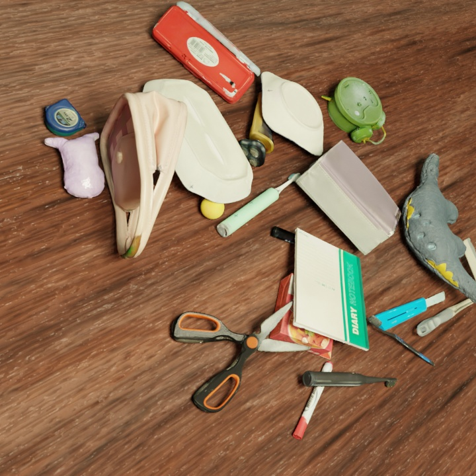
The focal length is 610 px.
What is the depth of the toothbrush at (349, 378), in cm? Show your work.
Edges: (301, 378), (396, 379)
Physical span across the line of sight ≈ 16.5 cm
Span in the image = sqrt((396 - 301)^2 + (379 - 378)^2) = 95 px
Distance = focal length * physical span / span in the image = 610 * 16.5 / 95 = 105.9 cm
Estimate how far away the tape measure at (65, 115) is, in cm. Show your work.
Edges: (54, 103), (71, 135)
Physical span across the line of sight ≈ 5.8 cm
Span in the image = sqrt((71 - 54)^2 + (135 - 103)^2) = 36 px
Distance = focal length * physical span / span in the image = 610 * 5.8 / 36 = 98.3 cm
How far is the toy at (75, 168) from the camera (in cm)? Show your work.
Edges: (86, 134), (86, 198)
Physical span across the line of sight ≈ 10.0 cm
Span in the image = 198 - 134 = 64 px
Distance = focal length * physical span / span in the image = 610 * 10.0 / 64 = 95.3 cm
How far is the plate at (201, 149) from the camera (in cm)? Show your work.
Edges: (167, 78), (230, 203)
Physical span across the line of sight ≈ 24.4 cm
Span in the image = sqrt((230 - 167)^2 + (203 - 78)^2) = 140 px
Distance = focal length * physical span / span in the image = 610 * 24.4 / 140 = 106.3 cm
